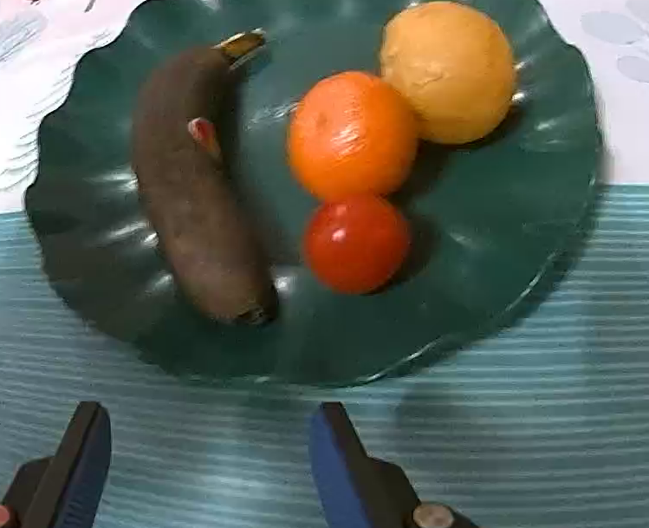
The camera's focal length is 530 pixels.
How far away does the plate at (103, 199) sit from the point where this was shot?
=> Relative to the camera, the plate at (103, 199) sits at a depth of 210 millimeters.
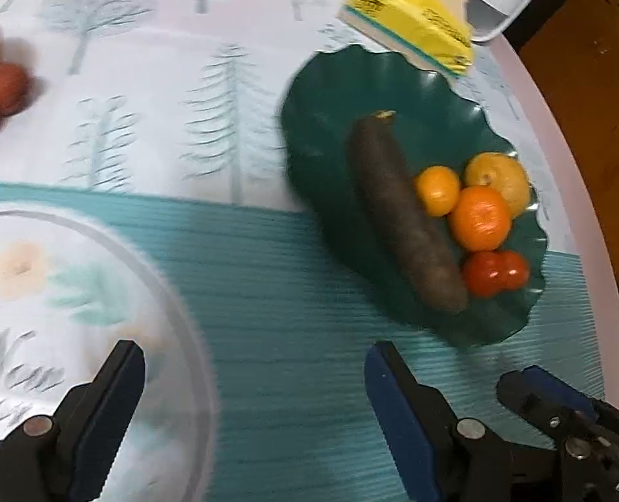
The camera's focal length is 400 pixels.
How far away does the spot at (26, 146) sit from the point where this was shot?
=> Relative to the camera, the spot at (26, 146) sits at a depth of 177 millimeters.
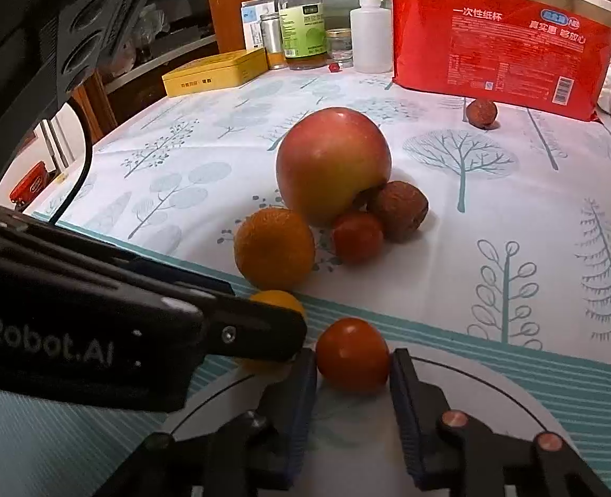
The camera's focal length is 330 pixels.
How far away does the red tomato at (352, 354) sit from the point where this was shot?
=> Relative to the camera, the red tomato at (352, 354) sits at a depth of 108 millimeters.
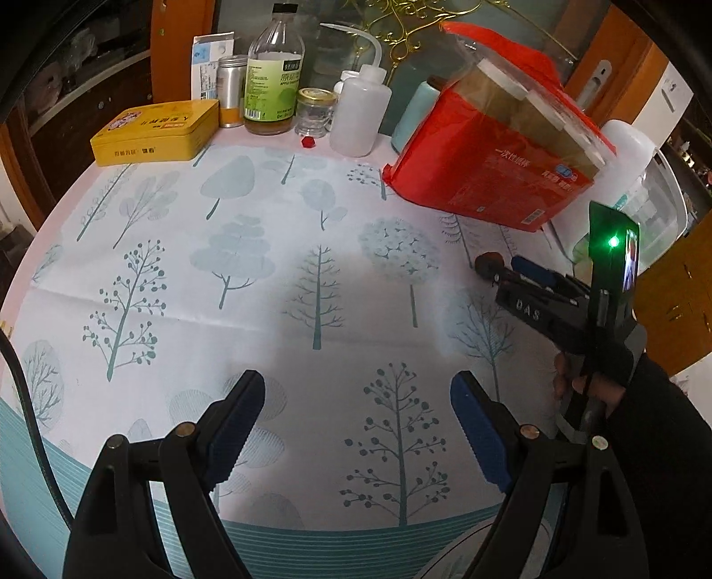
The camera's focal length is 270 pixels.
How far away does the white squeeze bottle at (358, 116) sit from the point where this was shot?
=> Relative to the camera, the white squeeze bottle at (358, 116) sits at a depth of 283 millimeters.
